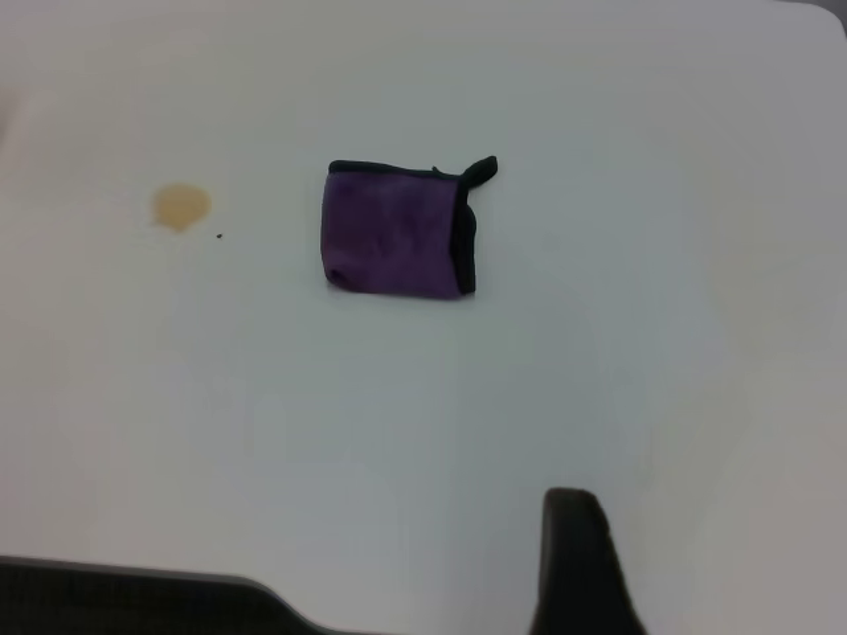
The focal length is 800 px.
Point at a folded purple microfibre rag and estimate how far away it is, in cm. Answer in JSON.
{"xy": [397, 232], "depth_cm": 57.1}
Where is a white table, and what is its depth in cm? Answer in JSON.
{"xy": [555, 382], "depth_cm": 53.6}
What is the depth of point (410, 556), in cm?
47.5
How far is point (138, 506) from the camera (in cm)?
48.7
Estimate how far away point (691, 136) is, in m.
0.653
